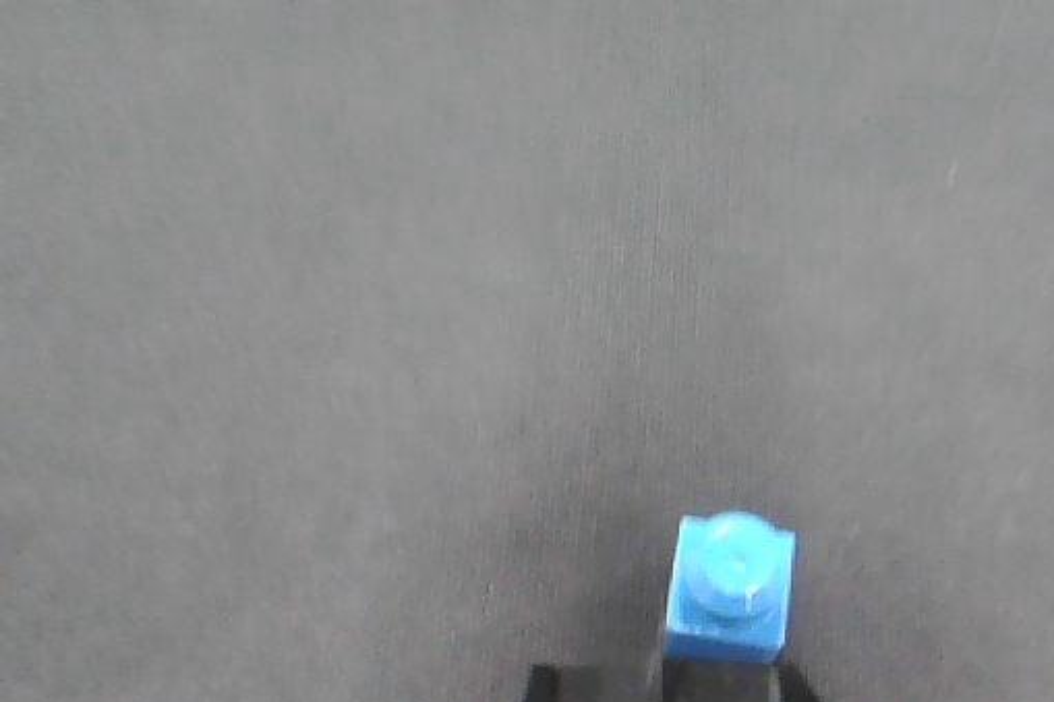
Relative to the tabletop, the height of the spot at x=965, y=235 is 0 mm.
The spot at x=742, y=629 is 51 mm above the tabletop.
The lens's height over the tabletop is 305 mm.
